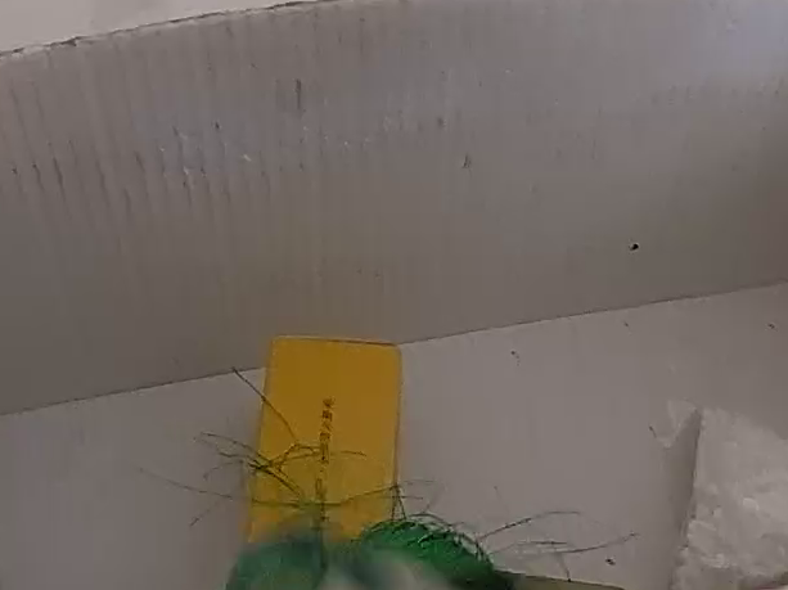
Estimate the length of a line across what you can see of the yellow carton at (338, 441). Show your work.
Actual span ≈ 3.1 cm
Endpoints: (256, 436), (397, 446)
Apparent span = √((397 − 256)² + (446 − 436)²) = 141 px
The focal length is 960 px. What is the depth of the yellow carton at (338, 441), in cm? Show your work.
Distance from the camera = focal length × actual span / apparent span = 960 × 3.1 / 141 = 21.1 cm
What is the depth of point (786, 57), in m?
0.20
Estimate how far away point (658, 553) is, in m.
0.23
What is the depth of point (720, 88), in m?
0.21
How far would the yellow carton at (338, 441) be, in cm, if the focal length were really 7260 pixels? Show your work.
Distance from the camera = focal length × actual span / apparent span = 7260 × 3.1 / 141 = 159.6 cm
